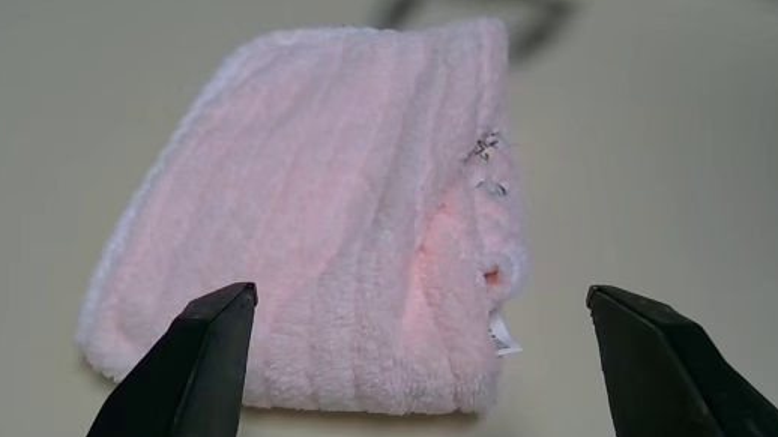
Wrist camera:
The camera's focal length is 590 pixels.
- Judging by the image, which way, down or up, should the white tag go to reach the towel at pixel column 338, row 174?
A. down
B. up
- B
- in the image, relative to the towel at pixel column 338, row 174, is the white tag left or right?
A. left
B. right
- B
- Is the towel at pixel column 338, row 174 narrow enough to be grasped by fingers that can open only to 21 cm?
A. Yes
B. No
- A
